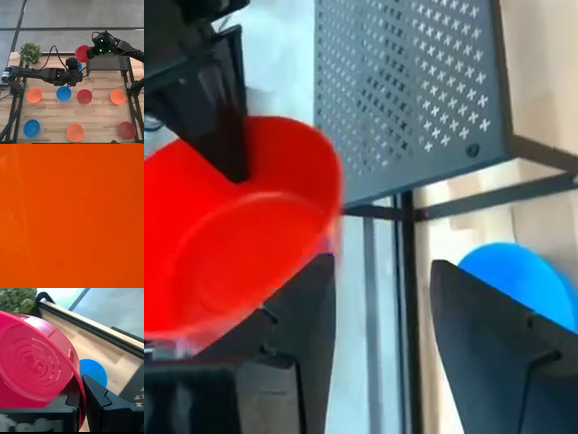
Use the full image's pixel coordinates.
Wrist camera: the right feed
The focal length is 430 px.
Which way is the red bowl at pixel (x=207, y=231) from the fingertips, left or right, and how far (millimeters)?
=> 85 millimeters left.
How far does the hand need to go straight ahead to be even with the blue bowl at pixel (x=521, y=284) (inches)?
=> ~9 inches.
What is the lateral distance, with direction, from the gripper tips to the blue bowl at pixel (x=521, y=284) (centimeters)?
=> 14 centimeters right.
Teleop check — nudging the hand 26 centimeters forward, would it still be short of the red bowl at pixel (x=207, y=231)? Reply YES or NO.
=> NO.
